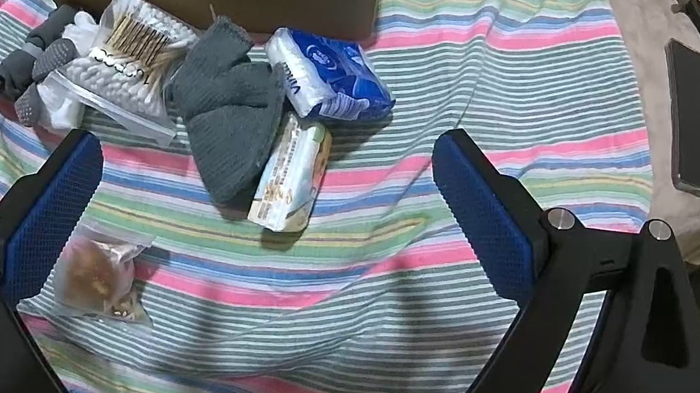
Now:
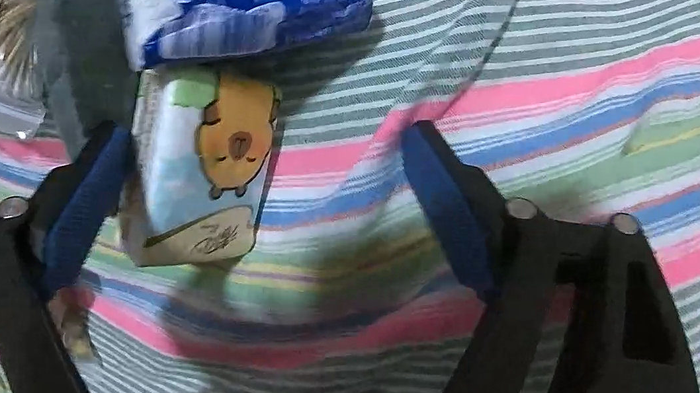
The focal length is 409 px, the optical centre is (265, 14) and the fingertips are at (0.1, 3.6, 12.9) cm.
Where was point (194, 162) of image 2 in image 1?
[311, 172]
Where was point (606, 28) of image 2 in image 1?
[511, 131]
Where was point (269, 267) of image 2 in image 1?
[321, 235]
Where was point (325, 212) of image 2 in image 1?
[356, 205]
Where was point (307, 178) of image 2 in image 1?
[343, 188]
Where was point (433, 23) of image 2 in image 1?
[418, 120]
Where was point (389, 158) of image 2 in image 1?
[398, 182]
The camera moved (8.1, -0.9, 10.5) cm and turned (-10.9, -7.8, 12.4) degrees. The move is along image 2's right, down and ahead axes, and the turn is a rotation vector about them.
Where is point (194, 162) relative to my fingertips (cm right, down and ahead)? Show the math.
In image 1: (311, 172)
Lens distortion: small
Without the rotation = (311, 172) rotated by (10.9, 7.8, -12.4) degrees = (389, 73)
Disparity in x = 389 - 194 = 195 px
Pixels from centre = 389 - 265 = 124 px
Depth = (focal length * move right - pixels from centre * move ahead) / disparity = (409 * 8.1 - 124 * 10.5) / 195 = (3312.9 - 1302) / 195 = 2010.9 / 195 = 10.3 cm
Right of the camera ≈ -1.9 cm
Down from the camera ≈ 4.0 cm
From the fingertips = (right, down, depth) - fingertips = (-1.9, 4.0, 10.3) - (0.1, 3.6, 12.9) = (-2.0, 0.4, -2.6) cm
Would the fingertips close on that exact spot? maybe
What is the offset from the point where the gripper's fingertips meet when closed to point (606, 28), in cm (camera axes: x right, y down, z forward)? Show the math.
In image 1: (511, 131)
Lens distortion: too large to triangulate
Depth by eye ≈ 11.4 cm
Right of the camera ≈ 12.9 cm
Down from the camera ≈ 0.5 cm
From the fingertips = (right, down, depth) - fingertips = (12.9, 0.5, 11.4) - (0.1, 3.6, 12.9) = (12.8, -3.1, -1.5) cm
Would the fingertips close on that exact spot? no
